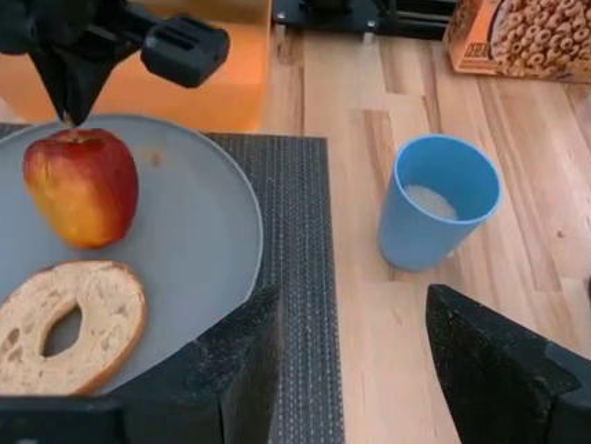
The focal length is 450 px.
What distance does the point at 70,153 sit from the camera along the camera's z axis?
31.2 centimetres

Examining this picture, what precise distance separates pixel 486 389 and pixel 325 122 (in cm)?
41.5

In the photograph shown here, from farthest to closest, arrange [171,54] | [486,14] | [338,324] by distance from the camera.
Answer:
[486,14]
[338,324]
[171,54]

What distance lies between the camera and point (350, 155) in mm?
448

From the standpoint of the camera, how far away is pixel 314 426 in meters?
0.315

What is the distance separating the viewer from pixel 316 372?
33.4cm

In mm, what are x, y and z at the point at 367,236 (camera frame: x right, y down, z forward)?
(65, 13, 400)

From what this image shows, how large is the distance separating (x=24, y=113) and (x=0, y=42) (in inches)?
9.98

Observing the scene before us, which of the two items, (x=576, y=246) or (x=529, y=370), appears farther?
(x=576, y=246)

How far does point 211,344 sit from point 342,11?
53.5 cm

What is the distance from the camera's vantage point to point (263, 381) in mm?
83

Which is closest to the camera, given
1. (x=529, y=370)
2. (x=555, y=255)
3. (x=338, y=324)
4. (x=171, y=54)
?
(x=529, y=370)

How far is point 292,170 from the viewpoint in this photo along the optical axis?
431 mm

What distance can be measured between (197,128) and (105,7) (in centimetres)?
19.2

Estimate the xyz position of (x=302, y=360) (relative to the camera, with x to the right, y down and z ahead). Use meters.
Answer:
(0.006, 0.106, 0.338)

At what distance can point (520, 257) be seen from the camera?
40.1 cm

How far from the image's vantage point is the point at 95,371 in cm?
30.1

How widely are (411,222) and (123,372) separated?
0.748 ft

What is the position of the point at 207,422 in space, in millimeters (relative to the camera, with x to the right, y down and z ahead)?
(-11, 25, 55)

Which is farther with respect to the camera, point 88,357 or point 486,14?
point 486,14

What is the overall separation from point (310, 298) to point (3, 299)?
0.231m

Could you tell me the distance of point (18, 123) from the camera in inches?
17.00
